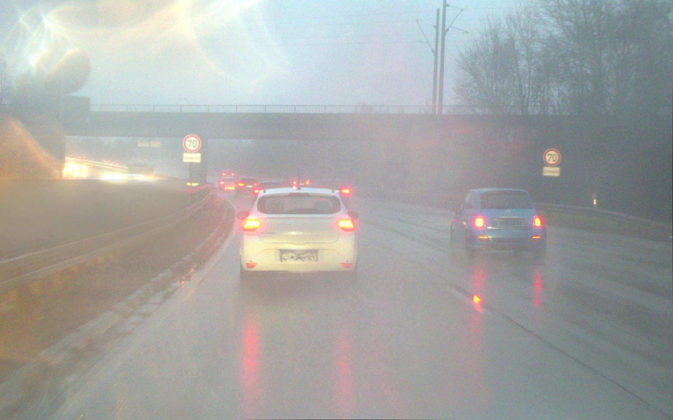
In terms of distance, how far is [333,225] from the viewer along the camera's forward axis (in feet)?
53.6

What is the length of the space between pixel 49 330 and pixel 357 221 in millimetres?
5810

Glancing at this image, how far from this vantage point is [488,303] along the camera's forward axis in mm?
23538

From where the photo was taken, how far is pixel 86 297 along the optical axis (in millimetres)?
15263

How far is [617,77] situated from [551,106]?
2.91 meters

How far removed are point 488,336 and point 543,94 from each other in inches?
1111

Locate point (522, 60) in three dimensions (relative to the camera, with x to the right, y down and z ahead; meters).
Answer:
(7.91, -6.07, 50.38)

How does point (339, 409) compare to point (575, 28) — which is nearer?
point (339, 409)

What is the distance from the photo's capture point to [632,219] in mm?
49646

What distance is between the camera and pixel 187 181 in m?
50.3

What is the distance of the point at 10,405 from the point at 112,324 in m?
4.42

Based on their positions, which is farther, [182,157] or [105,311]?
[182,157]

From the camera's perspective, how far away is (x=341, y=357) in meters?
16.3

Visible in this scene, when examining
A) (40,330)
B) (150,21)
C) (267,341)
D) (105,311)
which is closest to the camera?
(40,330)

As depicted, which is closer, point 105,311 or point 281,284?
point 105,311

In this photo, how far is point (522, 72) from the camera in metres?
50.2

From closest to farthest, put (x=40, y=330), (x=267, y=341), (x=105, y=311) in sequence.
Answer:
1. (x=40, y=330)
2. (x=105, y=311)
3. (x=267, y=341)

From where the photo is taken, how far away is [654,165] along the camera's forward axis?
49410 mm

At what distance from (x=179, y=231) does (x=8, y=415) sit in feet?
140

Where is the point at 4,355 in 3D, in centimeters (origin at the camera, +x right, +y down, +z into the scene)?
(-275, 125, 1002)

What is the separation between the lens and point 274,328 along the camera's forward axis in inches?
641

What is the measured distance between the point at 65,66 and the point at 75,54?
21cm

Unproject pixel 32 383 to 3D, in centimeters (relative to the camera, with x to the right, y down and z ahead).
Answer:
(-222, 131, 885)
